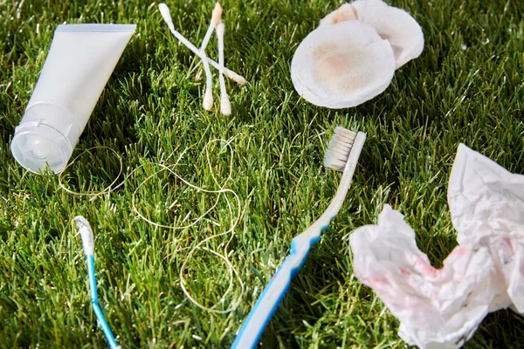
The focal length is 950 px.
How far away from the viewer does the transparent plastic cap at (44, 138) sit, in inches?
The camera is 24.1 inches from the transparent plastic cap at (44, 138).
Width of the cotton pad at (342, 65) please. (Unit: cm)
The cotton pad at (342, 65): about 5.7 centimeters.
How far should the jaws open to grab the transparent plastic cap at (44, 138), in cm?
Maybe 3.8 centimeters.
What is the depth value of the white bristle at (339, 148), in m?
Its depth is about 0.612 meters.
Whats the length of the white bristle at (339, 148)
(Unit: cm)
My estimate is 2.7 centimeters.
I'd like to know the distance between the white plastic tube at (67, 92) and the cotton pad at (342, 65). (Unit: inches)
About 7.4 inches apart.
